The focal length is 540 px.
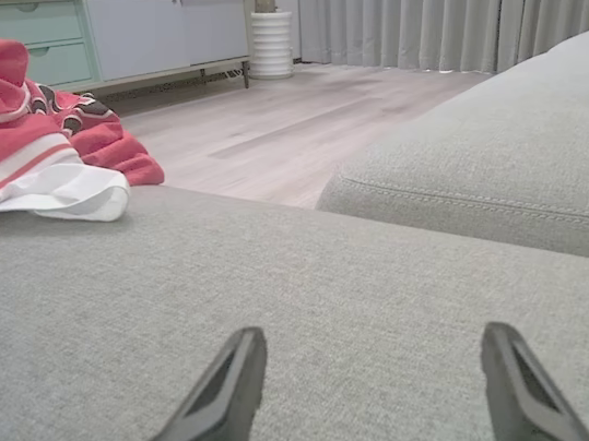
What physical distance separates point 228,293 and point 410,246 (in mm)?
100

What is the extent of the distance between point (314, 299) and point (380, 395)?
6.4cm

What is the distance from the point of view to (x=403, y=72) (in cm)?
364.8

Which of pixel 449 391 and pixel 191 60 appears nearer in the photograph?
pixel 449 391

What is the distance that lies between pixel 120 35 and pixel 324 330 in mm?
2566

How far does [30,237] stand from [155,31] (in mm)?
2554

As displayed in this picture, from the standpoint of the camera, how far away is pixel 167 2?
105.74 inches

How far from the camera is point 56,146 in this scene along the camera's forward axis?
0.371 m

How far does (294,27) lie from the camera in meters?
4.110

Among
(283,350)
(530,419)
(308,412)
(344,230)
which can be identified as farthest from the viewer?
(344,230)

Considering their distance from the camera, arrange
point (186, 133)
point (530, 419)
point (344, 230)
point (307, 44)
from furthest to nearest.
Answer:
1. point (307, 44)
2. point (186, 133)
3. point (344, 230)
4. point (530, 419)

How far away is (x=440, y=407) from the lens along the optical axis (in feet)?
0.456

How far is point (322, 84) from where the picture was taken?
3310mm

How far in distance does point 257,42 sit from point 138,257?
3.337m

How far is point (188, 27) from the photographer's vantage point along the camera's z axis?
2.810 meters

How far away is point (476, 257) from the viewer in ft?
0.821

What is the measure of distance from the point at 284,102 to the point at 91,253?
8.560 feet

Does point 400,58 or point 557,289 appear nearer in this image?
point 557,289

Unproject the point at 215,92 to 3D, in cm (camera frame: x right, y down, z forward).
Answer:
(-41.4, -68.4, 313.3)

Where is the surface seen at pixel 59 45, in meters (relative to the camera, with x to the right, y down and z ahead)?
(-0.892, -0.662, 2.302)

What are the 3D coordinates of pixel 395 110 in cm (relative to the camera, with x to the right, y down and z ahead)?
(46.0, -49.4, 249.8)

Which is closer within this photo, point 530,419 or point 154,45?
point 530,419

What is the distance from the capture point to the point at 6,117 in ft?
1.204
